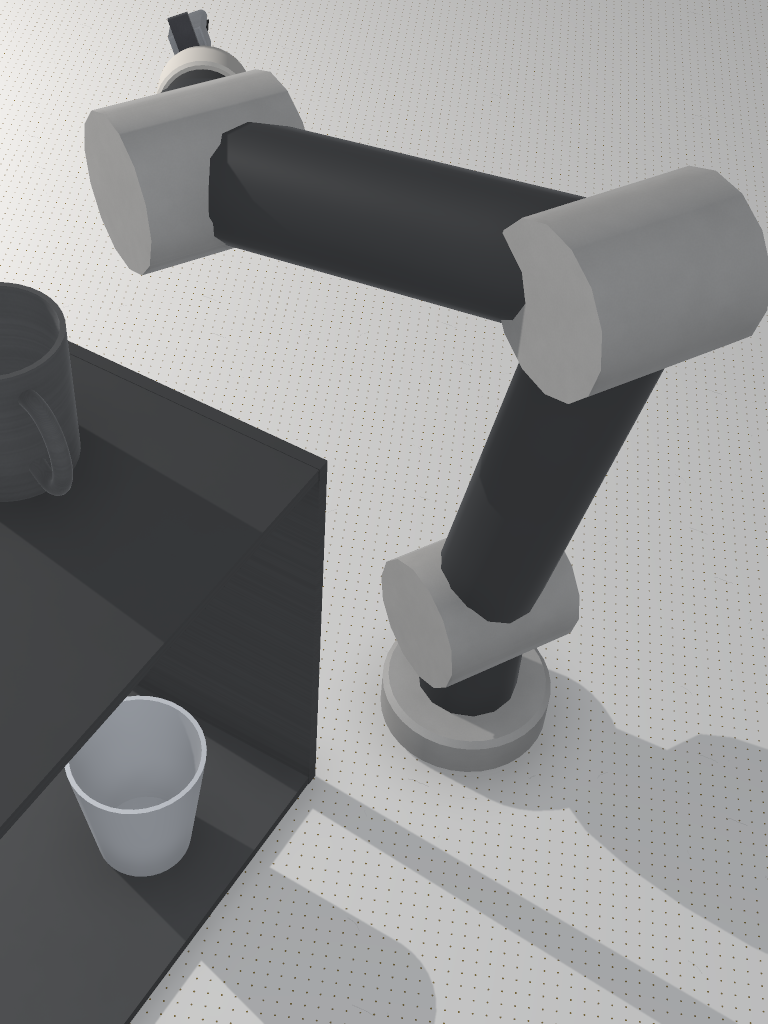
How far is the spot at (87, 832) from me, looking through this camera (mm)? 1021 millimeters
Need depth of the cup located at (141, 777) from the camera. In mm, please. 1024 millimeters
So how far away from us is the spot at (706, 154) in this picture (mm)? 1610 millimeters
